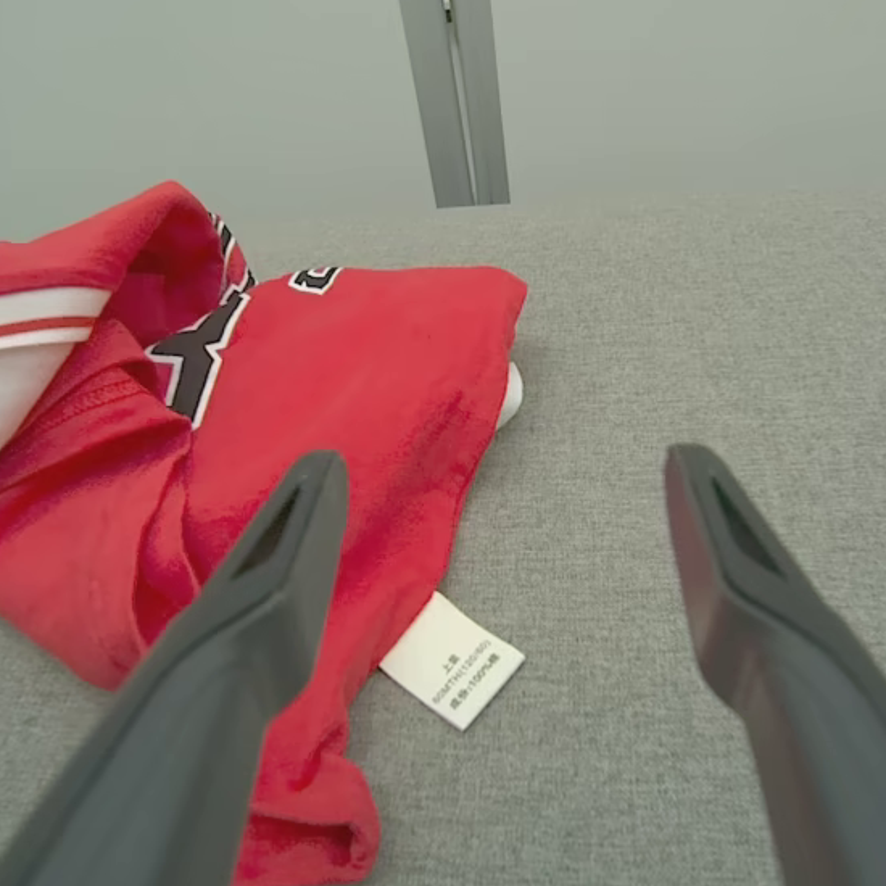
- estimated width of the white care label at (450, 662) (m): 0.03
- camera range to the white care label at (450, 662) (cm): 21
